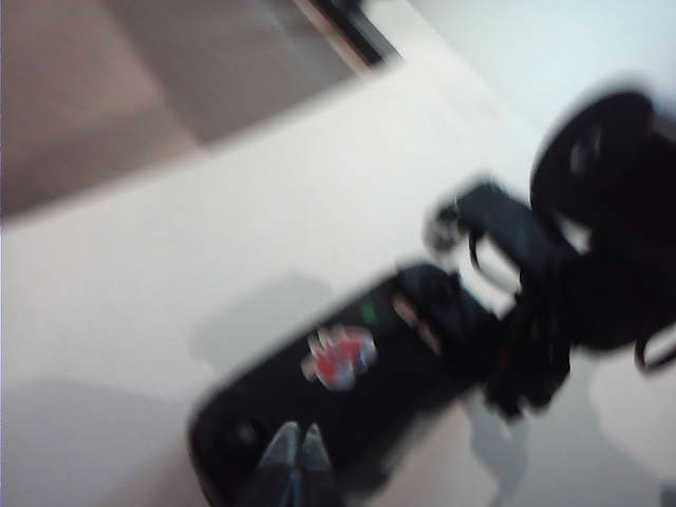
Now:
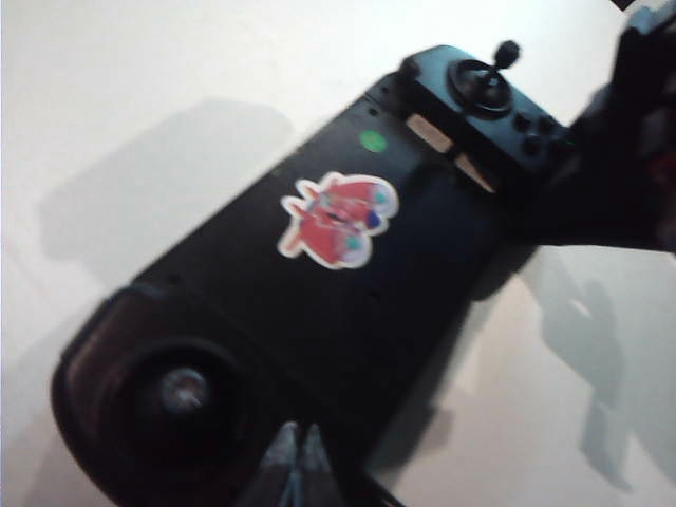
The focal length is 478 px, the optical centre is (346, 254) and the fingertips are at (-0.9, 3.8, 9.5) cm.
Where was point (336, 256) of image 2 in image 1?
[333, 381]
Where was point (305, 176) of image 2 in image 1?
[324, 331]
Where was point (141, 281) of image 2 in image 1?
[235, 385]
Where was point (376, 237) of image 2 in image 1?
[359, 375]
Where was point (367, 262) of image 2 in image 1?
[351, 389]
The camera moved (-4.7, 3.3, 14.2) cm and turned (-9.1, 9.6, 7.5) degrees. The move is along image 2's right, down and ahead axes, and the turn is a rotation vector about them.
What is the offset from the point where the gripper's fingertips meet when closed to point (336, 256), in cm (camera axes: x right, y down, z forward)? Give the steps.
Same point in image 1: (333, 381)
Lens distortion: small
Corrected for the turn = (333, 381) rotated by (9.1, -9.6, -7.5) degrees = (265, 310)
Disparity in x = 265 - 336 = -71 px
Pixels from centre = 265 - 346 = -81 px
Depth = (focal length × move right - pixels from centre × move ahead) / disparity = (478 × (-4.7) - (-81) × 14.2) / (-71) = (-2246.6 - (-1150.2)) / (-71) = -1096.4 / (-71) = 15.4 cm
Right of the camera = (x - centre x) × depth / focal length = (336 - 346) × 15.4 / 478 = -0.3 cm
Down from the camera = (y - centre y) × depth / focal length = (256 - 254) × 15.4 / 478 = 0.1 cm
From the fingertips = (right, down, depth) - fingertips = (-0.3, 0.1, 15.4) - (-0.9, 3.8, 9.5) = (0.6, -3.7, 5.9) cm
If I closed now, would that point be between the fingertips? no
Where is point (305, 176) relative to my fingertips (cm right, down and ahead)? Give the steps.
Same point in image 1: (324, 331)
Lens distortion: small
Corrected for the turn = (324, 331) rotated by (9.1, -9.6, -7.5) degrees = (249, 263)
Disparity in y = 263 - 176 = 87 px
Pixels from centre = 263 - 254 = 9 px
Depth = (focal length × move down - pixels from centre × move ahead) / disparity = (478 × 3.3 - 9 × 14.2) / 87 = (1577.4 - 127.8) / 87 = 1449.6 / 87 = 16.7 cm
Right of the camera = (x - centre x) × depth / focal length = (305 - 346) × 16.7 / 478 = -1.4 cm
Down from the camera = (y - centre y) × depth / focal length = (176 - 254) × 16.7 / 478 = -2.7 cm
From the fingertips = (right, down, depth) - fingertips = (-1.4, -2.7, 16.7) - (-0.9, 3.8, 9.5) = (-0.5, -6.5, 7.2) cm
If I closed now, would that point be between the fingertips? no
